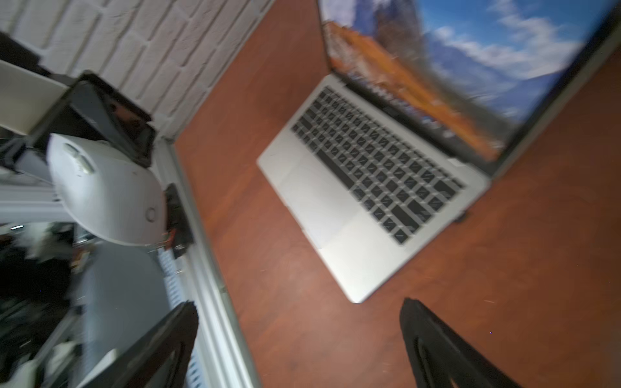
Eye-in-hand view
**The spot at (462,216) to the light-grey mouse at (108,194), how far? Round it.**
36cm.

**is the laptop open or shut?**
the laptop is open.

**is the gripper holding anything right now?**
no, there's nothing between its two dark fingers.

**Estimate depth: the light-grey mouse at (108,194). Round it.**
17cm.

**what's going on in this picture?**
a gripper's dark fingers are over a reddish-brown table with a silver laptop on it, while a white mouse is held by a dark clamp-like thing on the left, near a white brick wall.

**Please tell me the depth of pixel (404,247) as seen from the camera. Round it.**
28cm.

